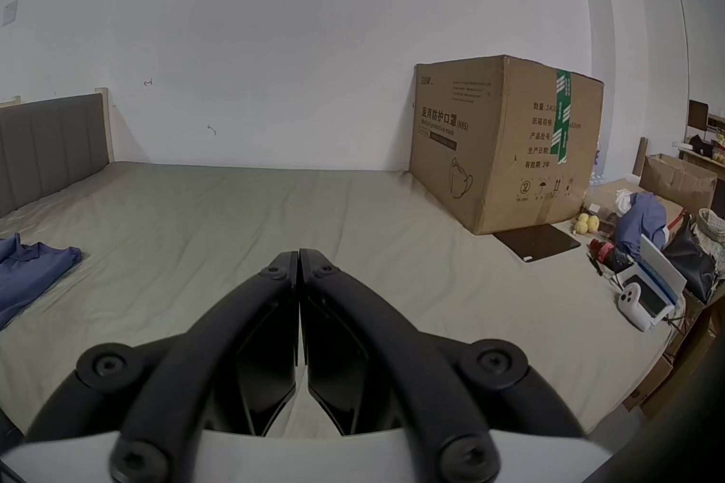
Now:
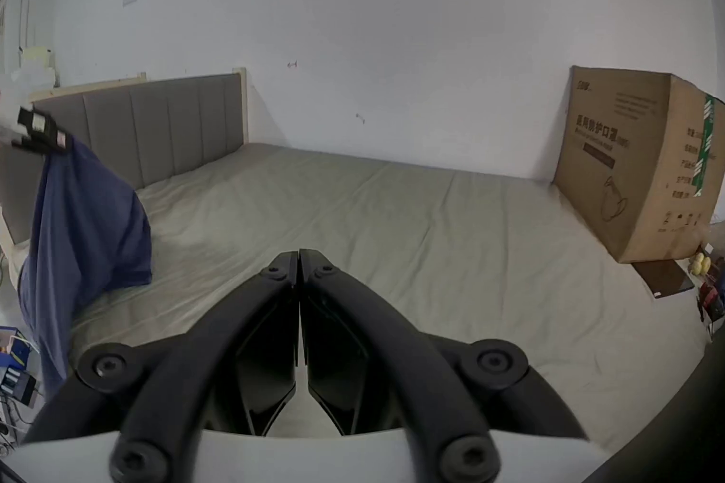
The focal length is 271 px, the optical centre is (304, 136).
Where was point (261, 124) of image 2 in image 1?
[123, 143]
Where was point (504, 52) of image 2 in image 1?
[344, 57]
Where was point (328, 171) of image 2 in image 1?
[180, 182]
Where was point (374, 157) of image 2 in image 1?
[228, 165]
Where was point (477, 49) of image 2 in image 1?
[317, 57]
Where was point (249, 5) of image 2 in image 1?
[111, 25]
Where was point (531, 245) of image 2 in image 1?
[369, 229]
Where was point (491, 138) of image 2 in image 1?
[337, 137]
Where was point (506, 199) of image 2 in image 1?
[352, 191]
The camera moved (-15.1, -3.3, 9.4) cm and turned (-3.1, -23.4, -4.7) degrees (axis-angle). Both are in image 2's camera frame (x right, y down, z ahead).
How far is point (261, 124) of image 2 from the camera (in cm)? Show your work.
Same point in image 1: (123, 143)
Lens distortion: too large to triangulate
Depth by eye ≈ 137.0 cm
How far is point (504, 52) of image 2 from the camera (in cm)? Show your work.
Same point in image 1: (344, 57)
Lens distortion: too large to triangulate
Depth by eye ≈ 83.6 cm
